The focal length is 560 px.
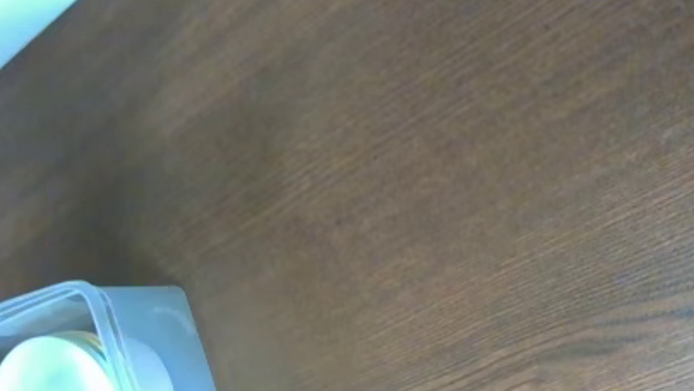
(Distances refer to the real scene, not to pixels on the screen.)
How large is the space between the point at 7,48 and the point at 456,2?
0.388 m

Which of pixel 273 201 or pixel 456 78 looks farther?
pixel 273 201

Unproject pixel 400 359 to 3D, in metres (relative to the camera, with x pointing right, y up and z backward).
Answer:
(0.035, -0.107, -0.355)

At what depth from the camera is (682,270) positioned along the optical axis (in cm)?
29.8

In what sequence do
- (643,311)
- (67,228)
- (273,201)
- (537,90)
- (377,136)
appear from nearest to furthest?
1. (643,311)
2. (537,90)
3. (377,136)
4. (273,201)
5. (67,228)

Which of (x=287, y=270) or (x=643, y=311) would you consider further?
(x=287, y=270)

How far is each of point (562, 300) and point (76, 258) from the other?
37.9 cm

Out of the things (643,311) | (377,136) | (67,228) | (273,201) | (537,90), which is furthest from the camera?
(67,228)

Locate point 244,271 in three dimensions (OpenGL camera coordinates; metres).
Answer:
(-0.074, -0.056, -0.403)

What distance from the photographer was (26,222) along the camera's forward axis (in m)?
0.488

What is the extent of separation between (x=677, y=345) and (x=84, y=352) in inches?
14.16

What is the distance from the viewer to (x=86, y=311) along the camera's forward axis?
367 millimetres

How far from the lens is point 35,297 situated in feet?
1.130

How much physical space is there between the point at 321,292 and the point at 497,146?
0.151m

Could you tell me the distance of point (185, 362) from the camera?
0.385 m

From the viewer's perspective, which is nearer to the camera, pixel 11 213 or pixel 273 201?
pixel 273 201

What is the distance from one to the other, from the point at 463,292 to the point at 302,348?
120 millimetres

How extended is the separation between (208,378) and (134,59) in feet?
0.836

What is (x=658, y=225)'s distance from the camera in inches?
11.99

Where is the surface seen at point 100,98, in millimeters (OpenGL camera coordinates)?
(-199, 78, -464)

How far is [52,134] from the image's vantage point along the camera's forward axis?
0.482 metres

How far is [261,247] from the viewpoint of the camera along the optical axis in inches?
15.70

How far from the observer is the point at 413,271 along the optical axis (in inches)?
14.01
